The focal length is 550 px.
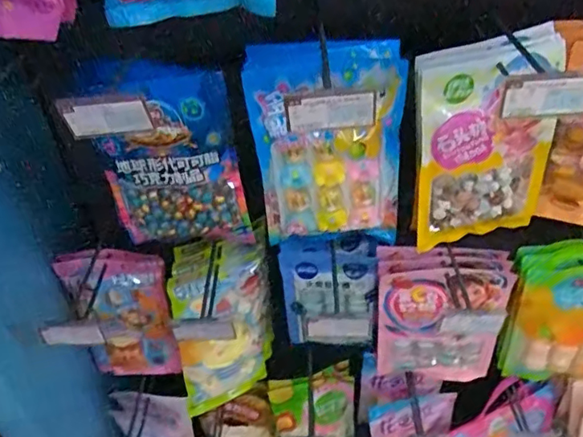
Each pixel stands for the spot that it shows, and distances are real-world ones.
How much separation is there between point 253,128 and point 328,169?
10.3cm

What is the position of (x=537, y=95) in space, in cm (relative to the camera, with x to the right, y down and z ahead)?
(21.3, -10.7, 47.7)

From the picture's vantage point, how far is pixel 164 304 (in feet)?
2.788

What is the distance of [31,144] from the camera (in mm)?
611

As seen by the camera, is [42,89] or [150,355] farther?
[150,355]

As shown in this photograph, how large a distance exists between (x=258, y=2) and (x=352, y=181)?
242mm

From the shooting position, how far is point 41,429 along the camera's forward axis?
0.775m

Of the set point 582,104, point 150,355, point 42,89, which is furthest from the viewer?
point 150,355

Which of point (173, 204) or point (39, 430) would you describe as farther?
point (39, 430)

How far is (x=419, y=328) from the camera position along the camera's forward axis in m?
0.821

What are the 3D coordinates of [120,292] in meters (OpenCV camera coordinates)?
(-0.257, 0.111, 0.828)

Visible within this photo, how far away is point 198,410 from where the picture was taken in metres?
0.888

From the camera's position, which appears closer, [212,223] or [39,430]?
[212,223]

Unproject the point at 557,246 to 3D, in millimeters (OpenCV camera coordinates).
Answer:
(377, 39, 782)

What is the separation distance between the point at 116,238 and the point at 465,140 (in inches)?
19.01

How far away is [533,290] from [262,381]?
1.581 feet

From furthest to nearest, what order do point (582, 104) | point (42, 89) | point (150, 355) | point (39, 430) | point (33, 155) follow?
point (150, 355), point (39, 430), point (33, 155), point (42, 89), point (582, 104)

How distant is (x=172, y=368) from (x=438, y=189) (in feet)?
1.791

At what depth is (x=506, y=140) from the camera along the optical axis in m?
0.654

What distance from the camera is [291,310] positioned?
882mm

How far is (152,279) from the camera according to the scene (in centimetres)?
81.8

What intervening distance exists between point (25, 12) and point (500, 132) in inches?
20.18

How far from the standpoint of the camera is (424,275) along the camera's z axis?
770 millimetres
